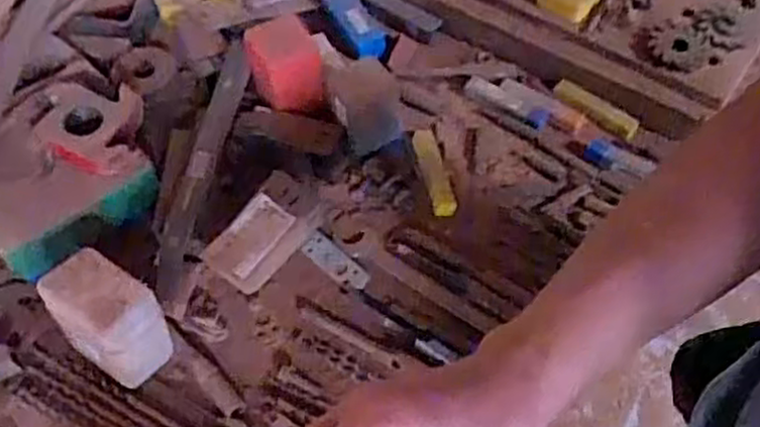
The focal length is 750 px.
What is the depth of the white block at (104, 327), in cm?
61.3
